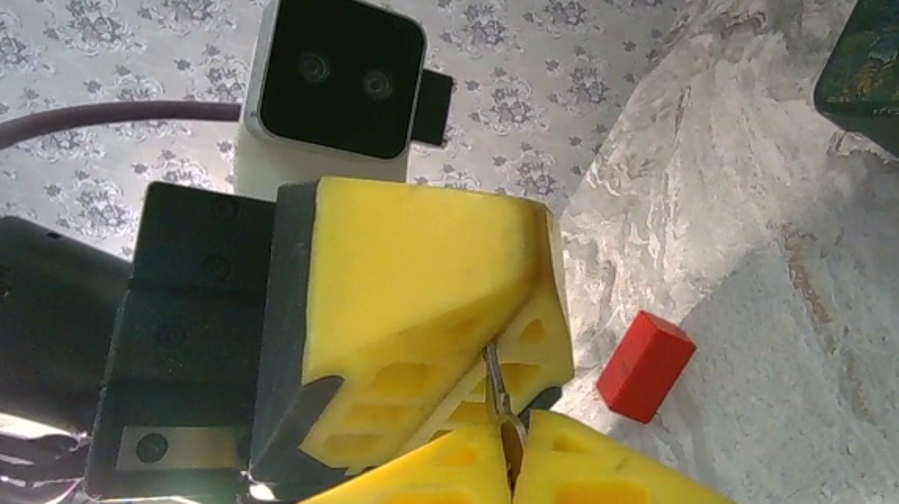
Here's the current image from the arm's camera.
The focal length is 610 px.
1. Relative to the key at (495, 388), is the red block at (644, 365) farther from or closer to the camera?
farther
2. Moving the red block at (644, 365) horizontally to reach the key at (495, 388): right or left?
left
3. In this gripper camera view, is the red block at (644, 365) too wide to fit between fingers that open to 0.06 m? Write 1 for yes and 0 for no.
0
